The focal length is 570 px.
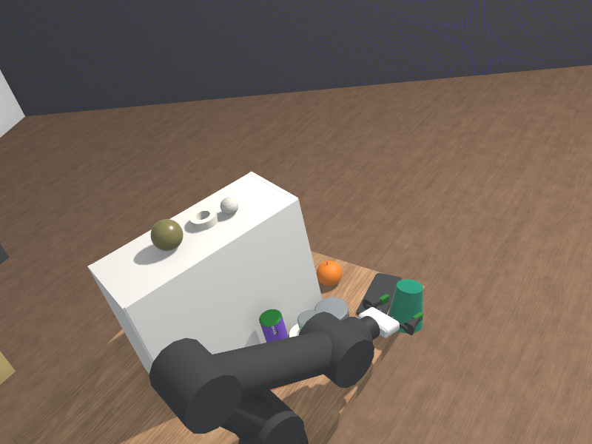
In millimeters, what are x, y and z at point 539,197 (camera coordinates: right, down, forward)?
(1132, -115, 2624)

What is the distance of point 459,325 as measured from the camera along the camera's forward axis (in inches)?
83.88

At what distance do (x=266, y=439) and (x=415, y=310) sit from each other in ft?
1.469

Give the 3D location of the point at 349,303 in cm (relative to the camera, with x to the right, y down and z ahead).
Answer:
(13.8, 20.8, 145.3)

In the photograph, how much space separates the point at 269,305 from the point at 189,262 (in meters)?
0.262

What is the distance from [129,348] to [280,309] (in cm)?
43.2

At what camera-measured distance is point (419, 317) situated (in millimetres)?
1245

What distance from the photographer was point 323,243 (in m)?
2.664

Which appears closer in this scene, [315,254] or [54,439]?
[54,439]

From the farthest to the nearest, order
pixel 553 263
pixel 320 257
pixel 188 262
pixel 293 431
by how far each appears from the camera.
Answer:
1. pixel 553 263
2. pixel 320 257
3. pixel 188 262
4. pixel 293 431

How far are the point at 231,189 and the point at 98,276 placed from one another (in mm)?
362

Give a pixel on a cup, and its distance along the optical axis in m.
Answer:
(407, 303), 1.261 m

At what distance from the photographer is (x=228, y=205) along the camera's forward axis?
1226 millimetres

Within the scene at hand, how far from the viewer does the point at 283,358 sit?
1017 mm

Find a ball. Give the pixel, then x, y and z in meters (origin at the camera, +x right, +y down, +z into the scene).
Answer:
[229, 206], at (-0.145, -0.035, 1.226)

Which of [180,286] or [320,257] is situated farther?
[320,257]

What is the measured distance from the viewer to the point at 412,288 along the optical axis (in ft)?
4.163

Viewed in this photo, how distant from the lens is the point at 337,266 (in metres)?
1.491

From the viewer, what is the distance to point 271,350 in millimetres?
1016
